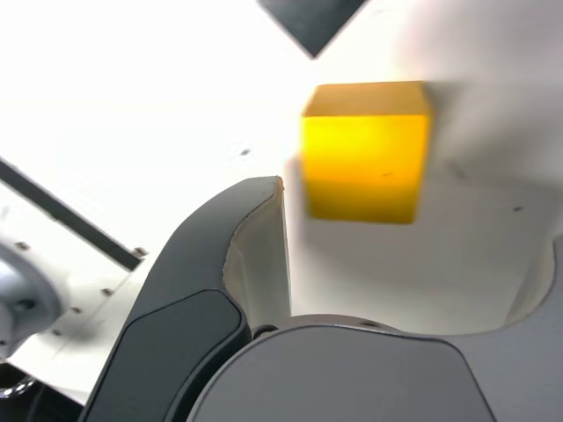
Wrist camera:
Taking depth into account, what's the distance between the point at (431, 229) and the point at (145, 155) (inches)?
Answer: Around 5.9 in
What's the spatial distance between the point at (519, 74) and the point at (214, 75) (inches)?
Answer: Around 4.6 in
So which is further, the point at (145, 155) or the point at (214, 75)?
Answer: The point at (145, 155)
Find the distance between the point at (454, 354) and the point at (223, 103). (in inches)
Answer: Around 5.3 in
